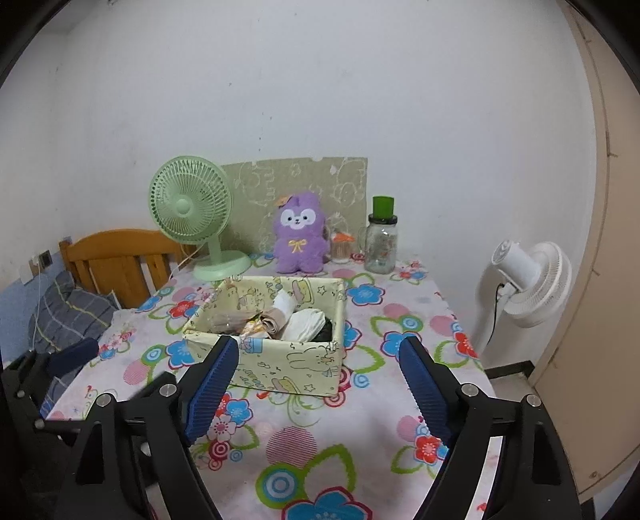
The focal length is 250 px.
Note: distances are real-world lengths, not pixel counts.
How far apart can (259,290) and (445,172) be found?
0.613m

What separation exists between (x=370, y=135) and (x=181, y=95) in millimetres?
609

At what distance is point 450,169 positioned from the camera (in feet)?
1.990

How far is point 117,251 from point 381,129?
41.63 inches

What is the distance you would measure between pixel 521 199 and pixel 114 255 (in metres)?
1.577

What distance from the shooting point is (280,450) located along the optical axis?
8.88 inches

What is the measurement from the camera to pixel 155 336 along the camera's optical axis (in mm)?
399

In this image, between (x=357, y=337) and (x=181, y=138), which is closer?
(x=357, y=337)

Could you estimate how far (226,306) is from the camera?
1.246ft

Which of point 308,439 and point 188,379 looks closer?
point 188,379

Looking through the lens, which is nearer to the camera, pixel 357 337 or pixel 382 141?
pixel 357 337

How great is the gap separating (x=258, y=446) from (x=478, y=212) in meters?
0.821

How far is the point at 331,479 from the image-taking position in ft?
0.629

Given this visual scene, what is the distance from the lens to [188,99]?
1.788ft

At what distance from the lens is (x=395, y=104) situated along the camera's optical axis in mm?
541

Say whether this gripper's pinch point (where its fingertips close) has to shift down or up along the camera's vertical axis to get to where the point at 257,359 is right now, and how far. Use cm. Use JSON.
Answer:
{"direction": "down", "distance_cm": 6.2}

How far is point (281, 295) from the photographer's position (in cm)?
35.4

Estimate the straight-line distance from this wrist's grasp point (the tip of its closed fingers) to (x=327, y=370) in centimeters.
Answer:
15.5

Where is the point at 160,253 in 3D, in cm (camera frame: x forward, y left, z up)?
(75.8, 57.0, 7.4)

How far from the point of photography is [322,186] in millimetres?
666

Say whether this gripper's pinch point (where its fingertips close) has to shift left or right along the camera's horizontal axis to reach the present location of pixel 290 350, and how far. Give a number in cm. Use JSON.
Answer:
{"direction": "left", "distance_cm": 3.0}

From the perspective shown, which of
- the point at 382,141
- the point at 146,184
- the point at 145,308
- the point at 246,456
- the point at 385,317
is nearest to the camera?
the point at 246,456

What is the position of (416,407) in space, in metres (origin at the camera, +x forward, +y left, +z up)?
(0.266, -0.127, -0.171)

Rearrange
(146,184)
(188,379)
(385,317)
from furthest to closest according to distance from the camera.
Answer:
(146,184), (385,317), (188,379)

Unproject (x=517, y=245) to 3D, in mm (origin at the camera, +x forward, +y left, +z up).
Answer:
(537, -575, 82)

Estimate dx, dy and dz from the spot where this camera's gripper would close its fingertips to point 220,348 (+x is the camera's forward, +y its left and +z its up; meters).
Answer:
(-0.030, 0.044, 0.004)

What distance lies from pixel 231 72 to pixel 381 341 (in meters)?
0.803
